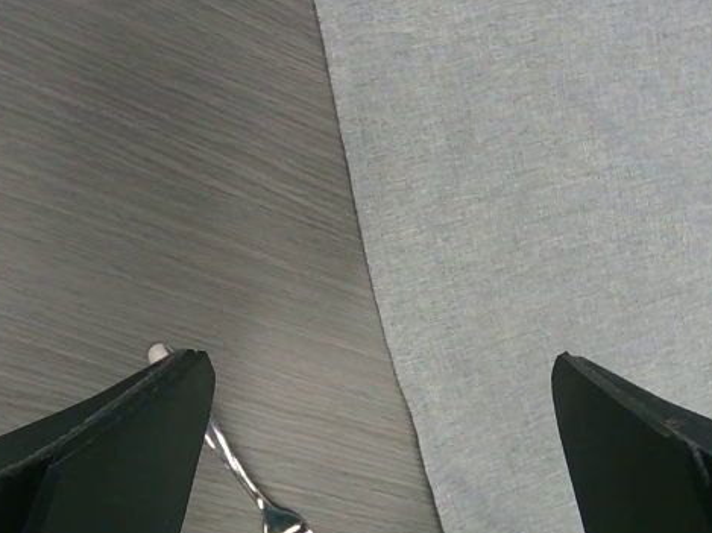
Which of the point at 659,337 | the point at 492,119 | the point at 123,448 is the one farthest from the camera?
the point at 659,337

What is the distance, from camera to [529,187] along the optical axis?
32.9 cm

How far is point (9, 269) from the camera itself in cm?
29.0

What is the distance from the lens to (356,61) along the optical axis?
30.9cm

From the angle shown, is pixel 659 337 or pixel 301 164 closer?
pixel 301 164

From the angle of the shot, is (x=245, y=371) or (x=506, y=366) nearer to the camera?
(x=245, y=371)

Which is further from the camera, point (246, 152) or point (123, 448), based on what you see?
point (246, 152)

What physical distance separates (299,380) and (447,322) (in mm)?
86

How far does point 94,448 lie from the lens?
0.300 ft

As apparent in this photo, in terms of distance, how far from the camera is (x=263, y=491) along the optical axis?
1.041 feet

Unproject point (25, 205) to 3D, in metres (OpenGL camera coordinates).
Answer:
(-0.155, 0.028, -0.289)

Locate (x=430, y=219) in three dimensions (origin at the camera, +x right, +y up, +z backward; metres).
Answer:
(0.040, 0.025, -0.321)

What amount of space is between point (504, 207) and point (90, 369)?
0.756ft

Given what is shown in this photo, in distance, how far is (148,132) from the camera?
295 millimetres

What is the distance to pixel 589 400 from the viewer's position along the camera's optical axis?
0.388 ft

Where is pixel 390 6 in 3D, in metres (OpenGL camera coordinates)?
(0.018, 0.133, -0.310)

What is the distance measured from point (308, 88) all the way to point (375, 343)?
0.448ft

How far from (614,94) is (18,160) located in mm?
310

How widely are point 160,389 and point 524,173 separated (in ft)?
0.852

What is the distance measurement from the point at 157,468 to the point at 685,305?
1.105 feet

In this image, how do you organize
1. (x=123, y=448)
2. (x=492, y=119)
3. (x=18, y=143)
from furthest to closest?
1. (x=492, y=119)
2. (x=18, y=143)
3. (x=123, y=448)

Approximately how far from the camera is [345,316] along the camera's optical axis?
1.043ft

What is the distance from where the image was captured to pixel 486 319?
1.085 feet
